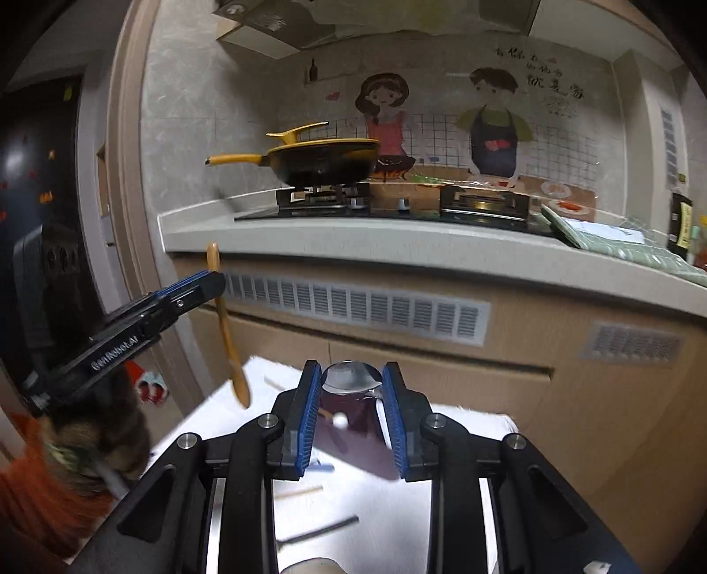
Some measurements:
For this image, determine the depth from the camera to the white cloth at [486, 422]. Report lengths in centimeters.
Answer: 42.8
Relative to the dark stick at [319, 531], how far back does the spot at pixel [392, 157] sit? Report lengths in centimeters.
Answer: 58.6
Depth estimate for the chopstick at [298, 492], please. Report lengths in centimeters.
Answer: 33.4
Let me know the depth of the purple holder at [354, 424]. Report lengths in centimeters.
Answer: 36.4
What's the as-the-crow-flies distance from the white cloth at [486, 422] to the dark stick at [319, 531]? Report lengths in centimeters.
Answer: 34.8
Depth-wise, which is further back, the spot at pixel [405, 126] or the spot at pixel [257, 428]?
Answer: spot at pixel [405, 126]
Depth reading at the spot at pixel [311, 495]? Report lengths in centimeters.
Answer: 32.9
